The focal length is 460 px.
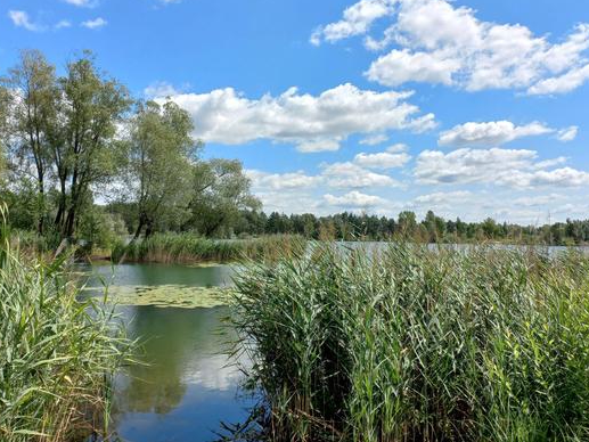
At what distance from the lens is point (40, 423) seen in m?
4.21

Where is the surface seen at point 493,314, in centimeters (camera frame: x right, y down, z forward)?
(236, 111, 532)

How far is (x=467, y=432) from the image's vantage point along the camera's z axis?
4950 mm

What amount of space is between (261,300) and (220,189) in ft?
142

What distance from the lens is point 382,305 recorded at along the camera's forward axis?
5.50m

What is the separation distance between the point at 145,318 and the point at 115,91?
25.6 metres

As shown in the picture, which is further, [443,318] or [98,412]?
[98,412]

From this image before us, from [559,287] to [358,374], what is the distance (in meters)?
2.71

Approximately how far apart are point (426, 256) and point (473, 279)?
665 millimetres

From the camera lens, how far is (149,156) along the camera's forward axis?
37607 millimetres

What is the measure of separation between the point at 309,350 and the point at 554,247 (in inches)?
189

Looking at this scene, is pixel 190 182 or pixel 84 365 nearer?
pixel 84 365

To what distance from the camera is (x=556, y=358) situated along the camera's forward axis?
438 cm

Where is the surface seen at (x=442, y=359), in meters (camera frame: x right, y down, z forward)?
(1.67, 1.56, 5.09)

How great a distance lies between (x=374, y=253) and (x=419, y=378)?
1.74 m

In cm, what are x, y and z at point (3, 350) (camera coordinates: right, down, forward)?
(-240, 107, 383)

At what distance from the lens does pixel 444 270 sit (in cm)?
580

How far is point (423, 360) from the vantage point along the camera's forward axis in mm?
5180

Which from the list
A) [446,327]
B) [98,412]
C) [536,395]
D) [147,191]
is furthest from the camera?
[147,191]

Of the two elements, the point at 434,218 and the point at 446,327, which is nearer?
the point at 446,327

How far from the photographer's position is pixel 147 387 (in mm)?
7903

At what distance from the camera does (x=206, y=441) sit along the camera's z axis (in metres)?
6.01

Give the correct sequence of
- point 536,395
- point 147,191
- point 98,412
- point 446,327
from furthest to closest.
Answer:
point 147,191, point 98,412, point 446,327, point 536,395
